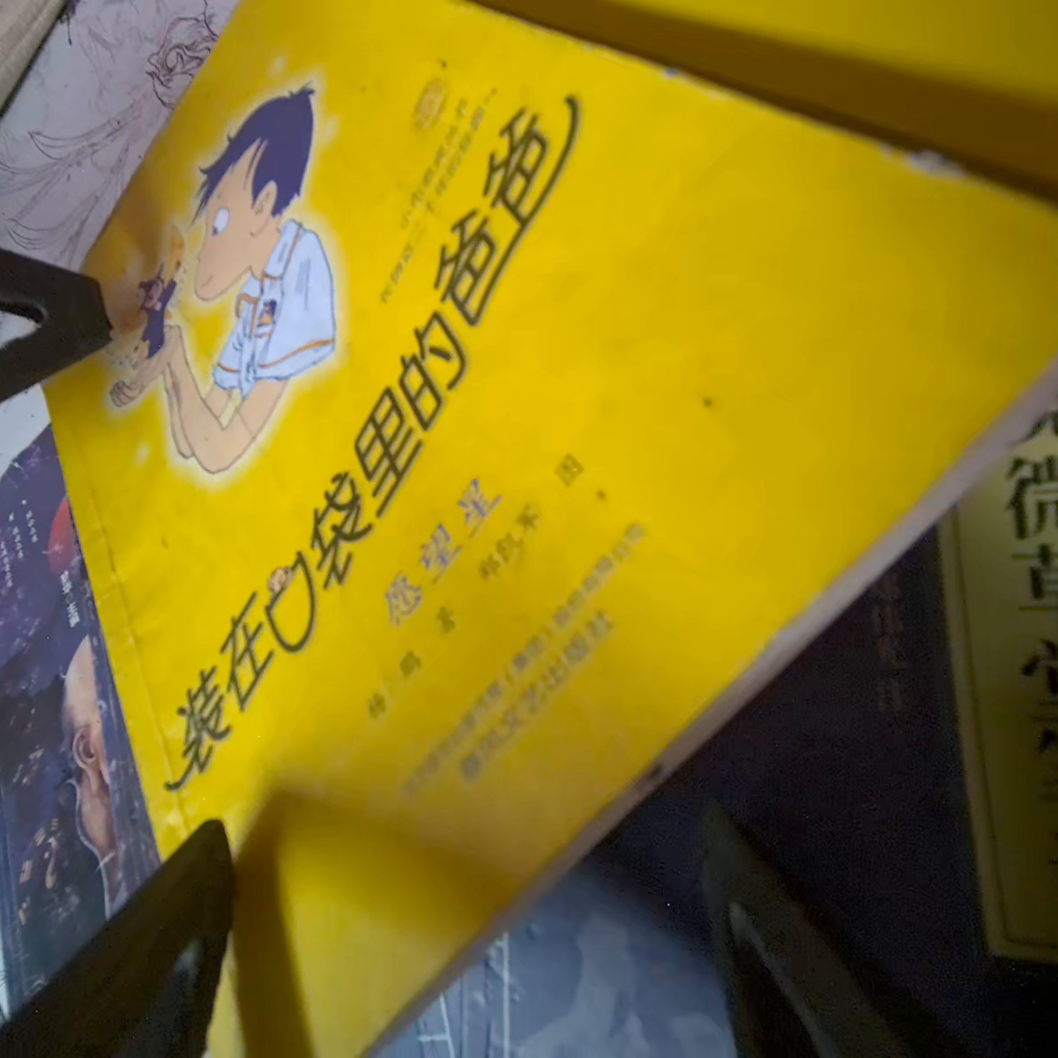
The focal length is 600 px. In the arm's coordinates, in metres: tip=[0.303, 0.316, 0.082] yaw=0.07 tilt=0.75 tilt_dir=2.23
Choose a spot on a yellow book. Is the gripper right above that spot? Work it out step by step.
Yellow book: at (567, 358)
Going straight down, the gripper lands at: (459, 855)
Offset right in the image ≈ 0.023 m
Offset up in the image ≈ 0.069 m
Image right, in the arm's axes = (cos(yaw), sin(yaw)) = (cos(0.07), sin(0.07)) = (0.998, 0.070)
Image up, in the arm's axes = (-sin(yaw), cos(yaw)) = (-0.070, 0.998)
Move = offset right · image right + offset up · image up = 0.023 · (0.998, 0.070) + 0.069 · (-0.070, 0.998) = (0.018, 0.070) m
Target = tip + move = (0.303, 0.316) + (0.018, 0.070) = (0.321, 0.386) m
Distance to move = √(0.018² + 0.070²) = 0.072 m
Lined up (within 0.02 m)? 0.072 ≥ 0.02, so no
